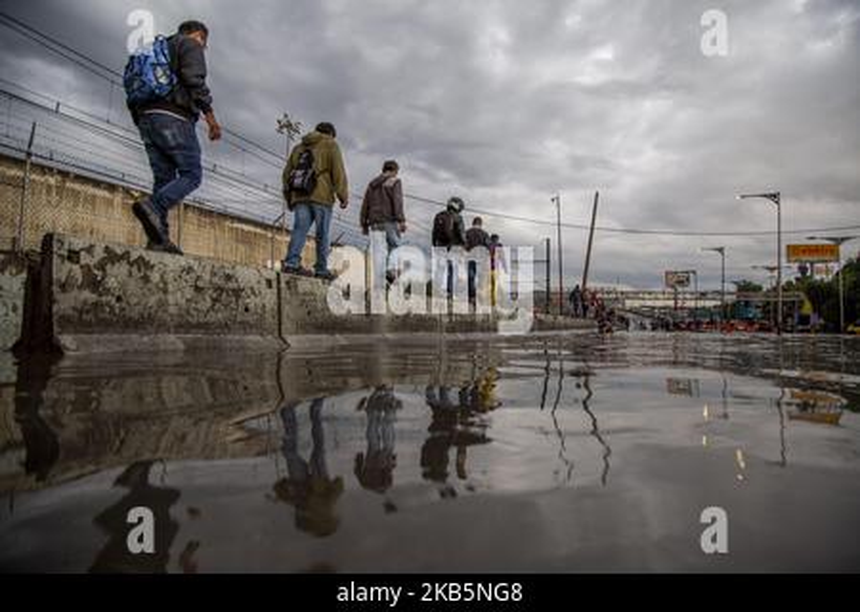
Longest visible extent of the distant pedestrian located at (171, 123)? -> 1.70 m
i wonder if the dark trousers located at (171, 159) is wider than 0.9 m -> nope
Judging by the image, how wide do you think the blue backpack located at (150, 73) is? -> 0.38 m
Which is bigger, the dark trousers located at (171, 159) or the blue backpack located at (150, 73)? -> the dark trousers
